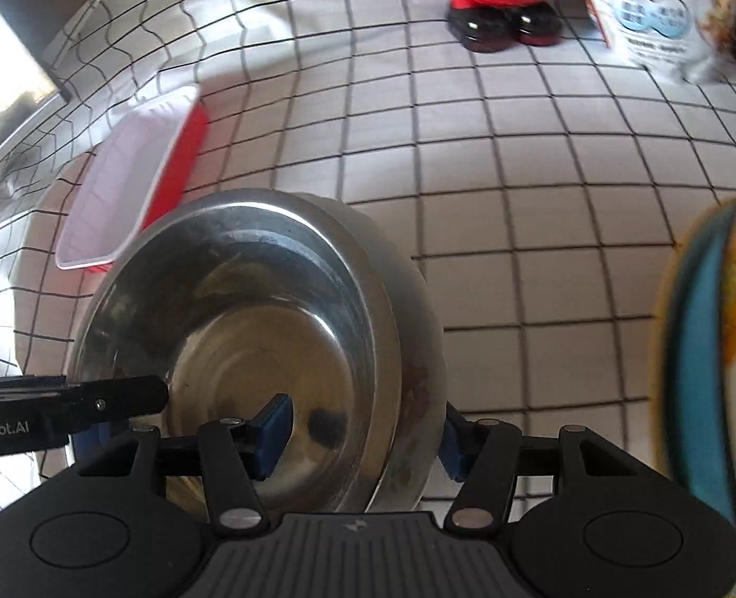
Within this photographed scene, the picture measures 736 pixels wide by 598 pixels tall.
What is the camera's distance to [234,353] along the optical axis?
0.519 ft

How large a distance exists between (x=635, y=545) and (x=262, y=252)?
0.138 m

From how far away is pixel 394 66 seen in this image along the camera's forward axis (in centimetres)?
26.8

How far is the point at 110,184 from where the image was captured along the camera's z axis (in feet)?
0.977

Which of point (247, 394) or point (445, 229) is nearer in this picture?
point (247, 394)

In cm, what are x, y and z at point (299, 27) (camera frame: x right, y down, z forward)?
(-5.5, -22.6, 26.9)

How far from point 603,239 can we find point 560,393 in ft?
0.275

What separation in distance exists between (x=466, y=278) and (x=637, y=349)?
0.093m

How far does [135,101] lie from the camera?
32.0 cm

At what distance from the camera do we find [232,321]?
15.9 centimetres

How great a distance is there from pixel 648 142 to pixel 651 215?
5.9cm

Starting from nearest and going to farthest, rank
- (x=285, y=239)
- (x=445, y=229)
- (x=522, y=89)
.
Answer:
1. (x=285, y=239)
2. (x=445, y=229)
3. (x=522, y=89)

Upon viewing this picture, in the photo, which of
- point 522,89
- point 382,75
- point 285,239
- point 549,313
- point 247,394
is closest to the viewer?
point 285,239

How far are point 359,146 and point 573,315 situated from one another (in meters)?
0.165

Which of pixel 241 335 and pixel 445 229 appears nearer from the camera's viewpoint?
pixel 241 335

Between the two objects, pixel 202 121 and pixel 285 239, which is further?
pixel 202 121

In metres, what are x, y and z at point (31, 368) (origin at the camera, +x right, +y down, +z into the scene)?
(-0.289, 0.058, 0.244)

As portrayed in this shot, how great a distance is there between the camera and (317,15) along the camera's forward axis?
265 millimetres

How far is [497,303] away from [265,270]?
4.26 inches

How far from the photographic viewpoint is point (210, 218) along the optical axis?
0.132 m

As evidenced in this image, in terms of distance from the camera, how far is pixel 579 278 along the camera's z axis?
6.93 inches

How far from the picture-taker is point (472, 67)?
0.248 metres

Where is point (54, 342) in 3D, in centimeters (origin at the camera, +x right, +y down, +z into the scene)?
(-26.9, 3.6, 25.8)
